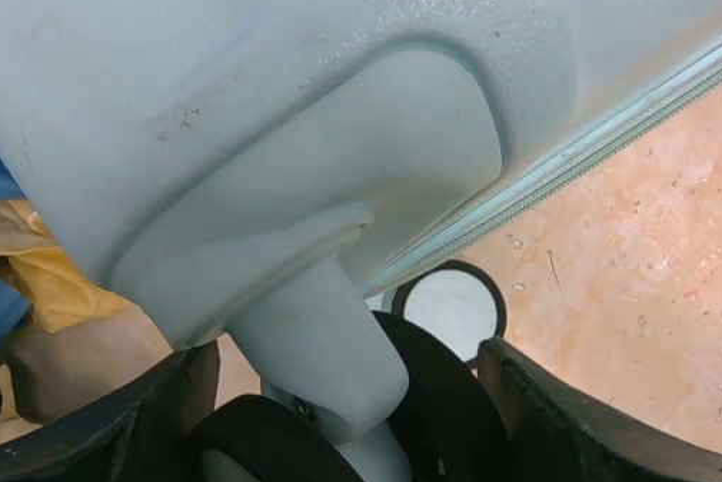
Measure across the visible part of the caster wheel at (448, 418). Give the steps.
Actual span ≈ 2.3 cm
Opposite edges: (389, 424), (498, 414)
Span in the image = √((498 - 389)² + (424 - 414)²) = 109 px
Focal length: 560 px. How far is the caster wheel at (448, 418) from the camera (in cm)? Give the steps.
Depth = focal length · actual span / span in the image = 560 · 2.3 / 109 = 11.8 cm
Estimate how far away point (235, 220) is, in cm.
9.0
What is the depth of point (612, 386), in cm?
30.1
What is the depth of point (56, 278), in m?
0.299
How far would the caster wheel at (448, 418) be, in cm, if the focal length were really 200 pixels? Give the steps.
Depth = focal length · actual span / span in the image = 200 · 2.3 / 109 = 4.2 cm
